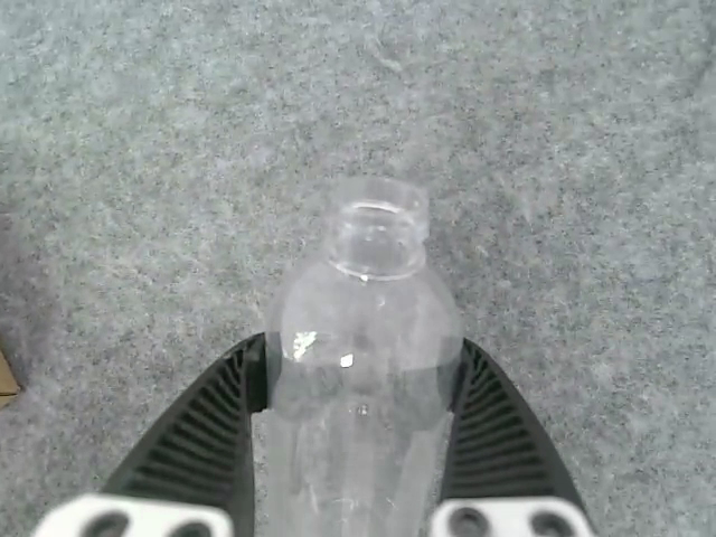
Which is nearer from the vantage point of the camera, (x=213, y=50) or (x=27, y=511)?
(x=27, y=511)

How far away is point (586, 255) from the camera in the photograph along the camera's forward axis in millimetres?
227

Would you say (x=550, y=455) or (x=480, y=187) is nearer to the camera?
(x=550, y=455)

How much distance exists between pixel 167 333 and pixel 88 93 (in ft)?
0.438

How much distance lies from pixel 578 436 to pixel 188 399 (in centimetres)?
16.7

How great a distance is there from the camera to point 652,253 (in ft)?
0.740

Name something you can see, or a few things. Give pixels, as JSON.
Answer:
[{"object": "bottle", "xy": [374, 257]}]

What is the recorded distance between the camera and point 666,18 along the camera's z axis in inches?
10.02

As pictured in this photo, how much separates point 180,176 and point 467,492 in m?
0.208

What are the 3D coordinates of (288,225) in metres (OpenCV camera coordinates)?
(-0.038, -0.020, 0.235)

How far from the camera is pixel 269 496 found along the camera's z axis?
0.184 meters

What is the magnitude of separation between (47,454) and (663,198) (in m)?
0.294

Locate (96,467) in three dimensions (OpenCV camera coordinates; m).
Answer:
(-0.115, 0.083, 0.213)

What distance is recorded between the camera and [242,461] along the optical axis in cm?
9.4

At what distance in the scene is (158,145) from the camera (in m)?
0.248

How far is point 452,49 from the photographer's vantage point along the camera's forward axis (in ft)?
0.836

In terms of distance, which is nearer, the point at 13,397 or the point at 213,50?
the point at 13,397

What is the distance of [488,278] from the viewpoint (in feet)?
0.740
